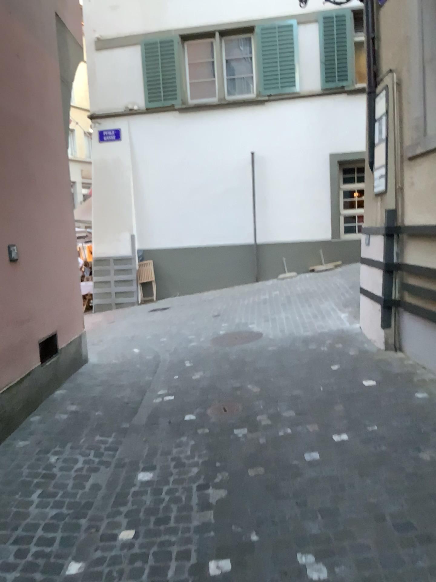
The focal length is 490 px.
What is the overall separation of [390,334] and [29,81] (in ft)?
13.7

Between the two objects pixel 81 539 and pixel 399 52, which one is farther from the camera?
pixel 399 52

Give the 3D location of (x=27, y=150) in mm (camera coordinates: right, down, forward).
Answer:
(-1604, -1136, 4121)

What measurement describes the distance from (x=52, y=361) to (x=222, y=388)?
1589mm

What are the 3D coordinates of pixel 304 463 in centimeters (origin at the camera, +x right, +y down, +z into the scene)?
(53, 109, 298)

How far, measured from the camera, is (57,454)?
10.8 feet

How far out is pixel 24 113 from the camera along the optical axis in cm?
411

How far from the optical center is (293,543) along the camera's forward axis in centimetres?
226

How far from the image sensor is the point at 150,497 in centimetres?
277

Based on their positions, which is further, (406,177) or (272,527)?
(406,177)

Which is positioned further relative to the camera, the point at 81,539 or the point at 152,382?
the point at 152,382

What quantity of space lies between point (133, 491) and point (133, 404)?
56.6 inches

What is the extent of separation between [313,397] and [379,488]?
139 cm

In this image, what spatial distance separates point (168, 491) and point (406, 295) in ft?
9.82

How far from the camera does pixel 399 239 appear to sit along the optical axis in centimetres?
472

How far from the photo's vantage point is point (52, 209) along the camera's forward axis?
4828 mm

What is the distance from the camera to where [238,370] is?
4930mm

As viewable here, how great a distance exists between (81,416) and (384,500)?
7.97 ft

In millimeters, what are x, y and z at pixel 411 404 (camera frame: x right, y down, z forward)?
(1452, 898, 3652)

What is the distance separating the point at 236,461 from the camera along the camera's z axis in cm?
311

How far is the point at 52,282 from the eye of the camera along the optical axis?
461 centimetres
